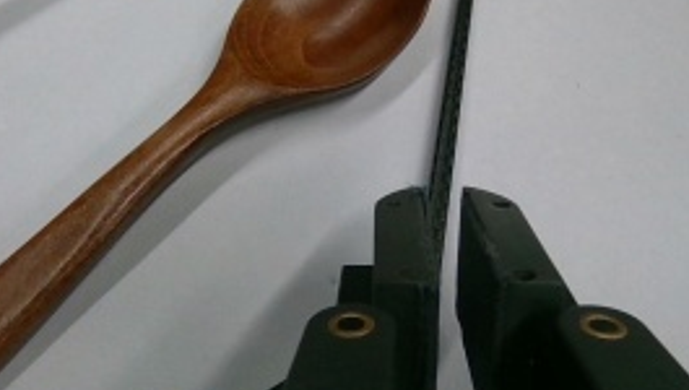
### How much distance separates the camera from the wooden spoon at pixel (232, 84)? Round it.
13 centimeters, roughly.

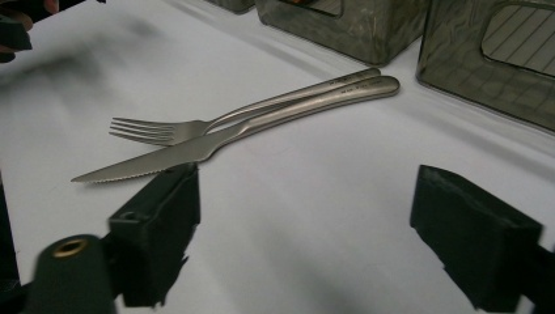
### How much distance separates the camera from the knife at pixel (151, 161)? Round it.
19 centimeters, roughly.

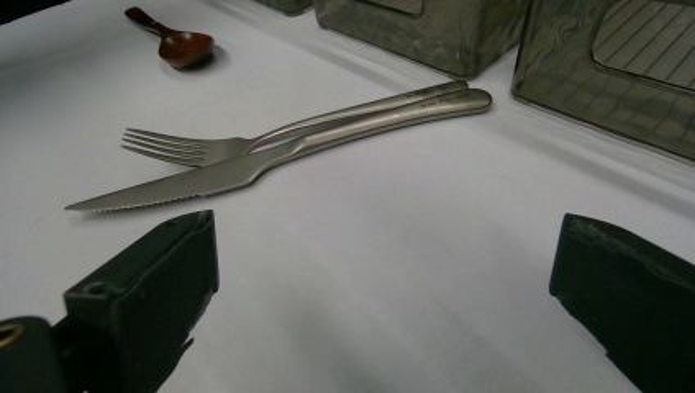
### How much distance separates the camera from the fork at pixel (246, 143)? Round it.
20 centimeters, roughly.

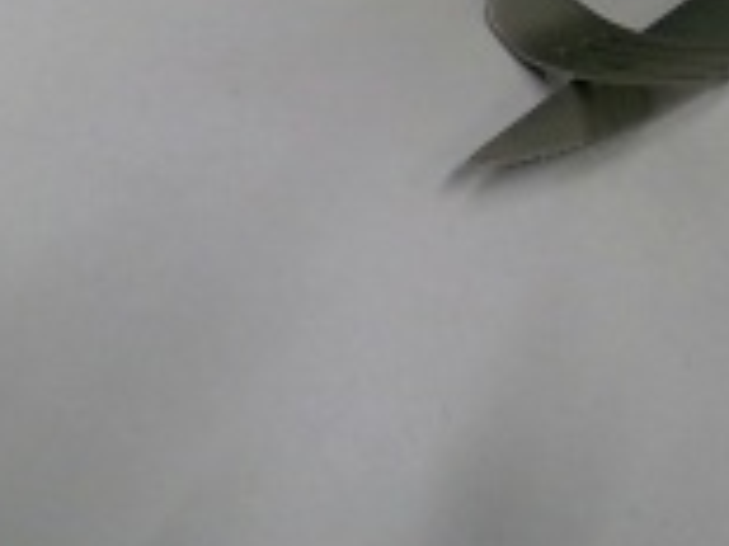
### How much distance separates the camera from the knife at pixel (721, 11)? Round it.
24 centimeters, roughly.

